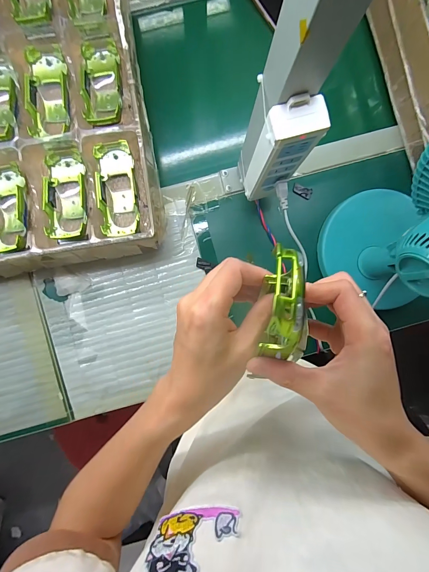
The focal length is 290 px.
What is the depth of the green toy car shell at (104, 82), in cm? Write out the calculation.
Edges: (105, 41), (107, 125)
Actual size: about 12.2 cm
Size in pixels = sqrt((107 - 105)^2 + (125 - 41)^2) = 84 px
Depth = focal length * actual size / size in pixels = 290 * 12.2 / 84 = 42.1 cm
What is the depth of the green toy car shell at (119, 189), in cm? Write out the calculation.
Edges: (110, 142), (121, 236)
Actual size: about 13.7 cm
Size in pixels = sqrt((121 - 110)^2 + (236 - 142)^2) = 95 px
Depth = focal length * actual size / size in pixels = 290 * 13.7 / 95 = 41.8 cm
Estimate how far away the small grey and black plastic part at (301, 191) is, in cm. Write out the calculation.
Edges: (292, 188), (311, 195)
Actual size: about 3.5 cm
Size in pixels = sqrt((311 - 292)^2 + (195 - 188)^2) = 20 px
Depth = focal length * actual size / size in pixels = 290 * 3.5 / 20 = 50.8 cm
